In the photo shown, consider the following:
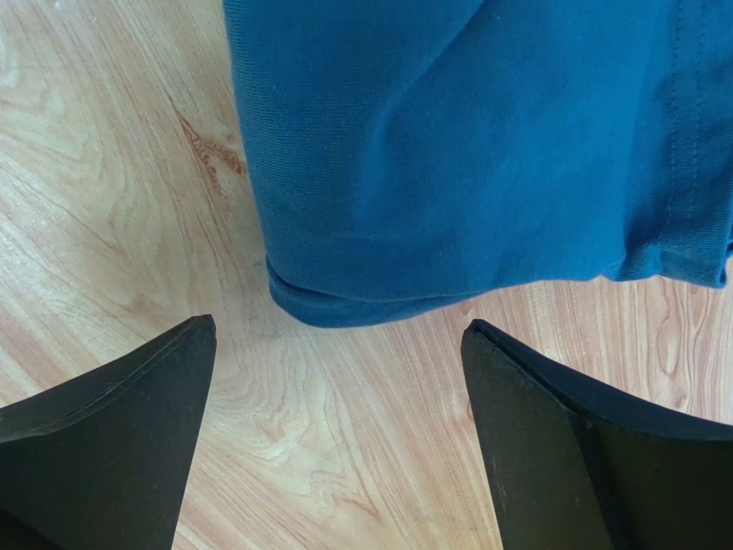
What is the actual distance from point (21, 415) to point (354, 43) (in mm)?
97

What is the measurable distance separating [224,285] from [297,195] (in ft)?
0.17

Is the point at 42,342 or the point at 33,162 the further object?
the point at 42,342

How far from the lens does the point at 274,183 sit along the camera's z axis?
0.400 ft

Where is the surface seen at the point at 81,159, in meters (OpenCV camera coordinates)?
(-0.075, -0.030, 0.127)

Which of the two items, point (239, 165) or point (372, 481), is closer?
point (239, 165)

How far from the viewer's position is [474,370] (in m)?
0.14

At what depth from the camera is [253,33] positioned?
10.5 centimetres

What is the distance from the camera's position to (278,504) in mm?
213

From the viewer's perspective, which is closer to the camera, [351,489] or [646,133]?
[646,133]

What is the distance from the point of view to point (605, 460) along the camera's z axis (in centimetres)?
7.2

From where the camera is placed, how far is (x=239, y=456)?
19.3cm

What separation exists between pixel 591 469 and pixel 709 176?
15.0 cm

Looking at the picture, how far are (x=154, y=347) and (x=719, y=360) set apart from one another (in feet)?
1.01

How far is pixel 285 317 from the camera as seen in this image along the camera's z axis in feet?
0.56

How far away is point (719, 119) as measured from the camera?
173 mm

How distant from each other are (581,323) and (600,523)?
173mm

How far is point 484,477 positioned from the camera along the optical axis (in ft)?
0.85

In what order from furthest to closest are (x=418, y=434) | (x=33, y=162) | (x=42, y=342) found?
(x=418, y=434) → (x=42, y=342) → (x=33, y=162)

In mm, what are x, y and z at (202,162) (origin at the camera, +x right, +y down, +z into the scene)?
(-47, -32, 139)

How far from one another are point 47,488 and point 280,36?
9.4 cm

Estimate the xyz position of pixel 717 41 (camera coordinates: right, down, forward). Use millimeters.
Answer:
(111, -74, 164)

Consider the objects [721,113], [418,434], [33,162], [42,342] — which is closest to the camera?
[33,162]
